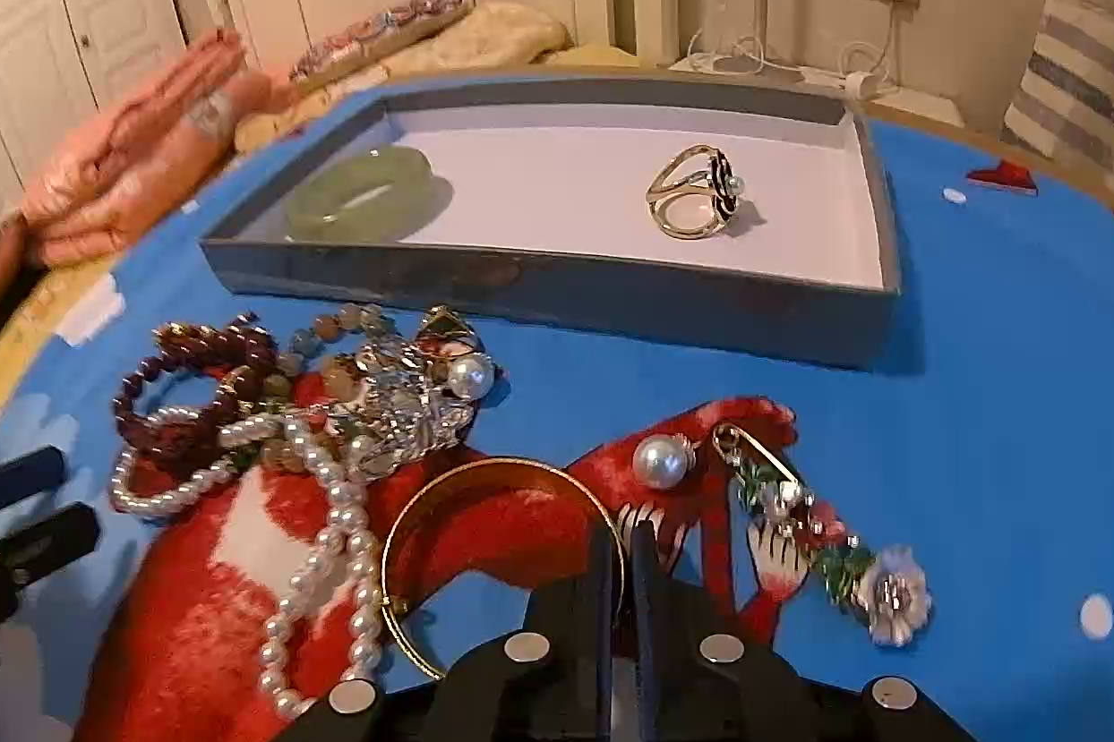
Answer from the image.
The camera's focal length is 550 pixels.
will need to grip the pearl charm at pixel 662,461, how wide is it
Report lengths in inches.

0.6

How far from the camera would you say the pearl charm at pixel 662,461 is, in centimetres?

13.6

